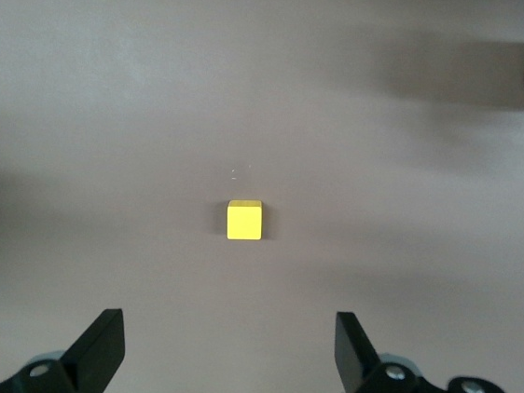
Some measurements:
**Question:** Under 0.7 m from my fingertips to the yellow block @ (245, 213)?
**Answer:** yes

